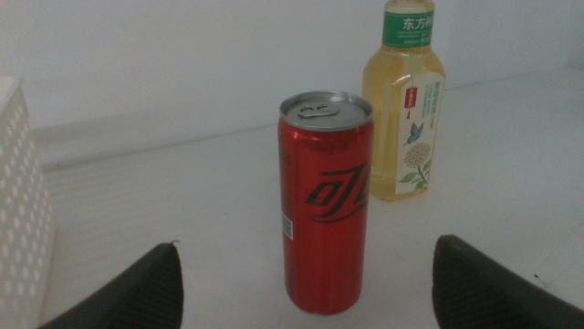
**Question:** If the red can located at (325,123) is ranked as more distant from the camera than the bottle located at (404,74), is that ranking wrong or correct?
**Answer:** Wrong.

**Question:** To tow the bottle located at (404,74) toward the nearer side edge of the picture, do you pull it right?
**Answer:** Yes.

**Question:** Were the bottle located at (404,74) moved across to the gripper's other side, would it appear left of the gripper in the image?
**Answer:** Yes.

